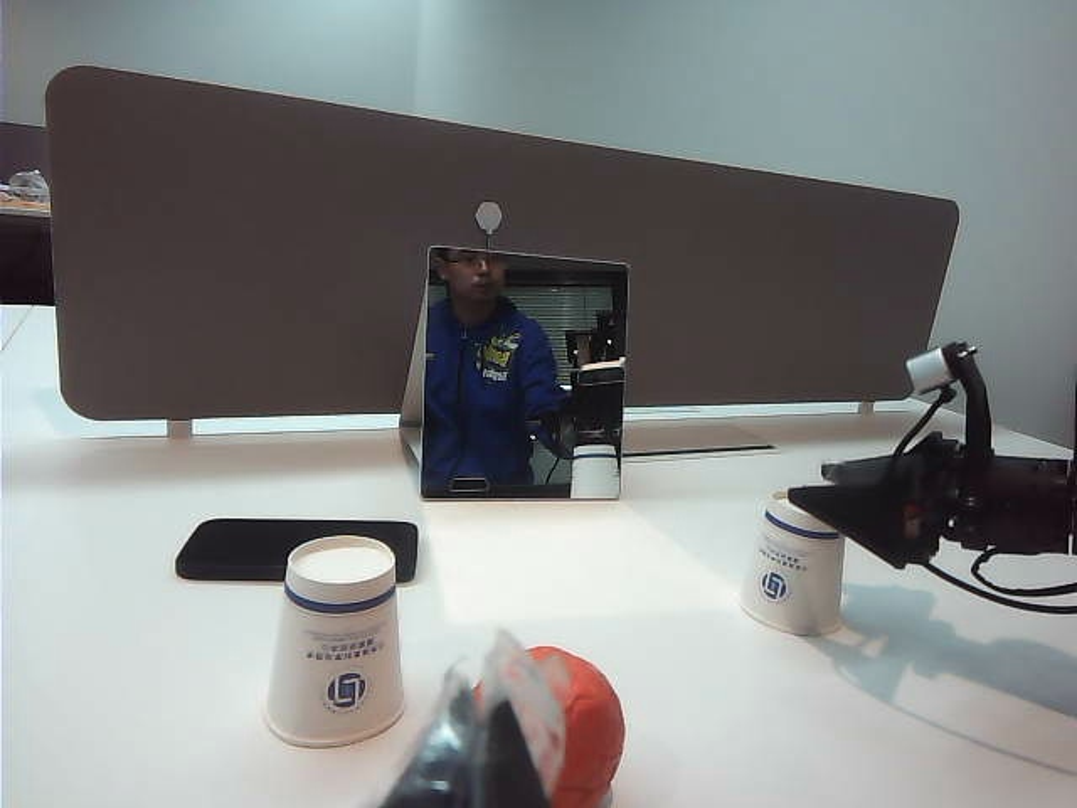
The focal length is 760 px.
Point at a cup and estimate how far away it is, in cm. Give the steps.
Position in the image: (334, 682)
Edge pixels: (334, 537), (334, 744)
Size in the image = 744 - 537 = 207 px
Real size ≈ 10.1 cm
Distance from the camera = focal length · real size / size in the image = 760 · 10.1 / 207 = 37.1 cm
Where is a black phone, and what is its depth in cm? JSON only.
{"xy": [226, 547], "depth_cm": 55.1}
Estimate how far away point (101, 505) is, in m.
0.612
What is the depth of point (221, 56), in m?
3.869
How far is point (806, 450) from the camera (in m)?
0.992
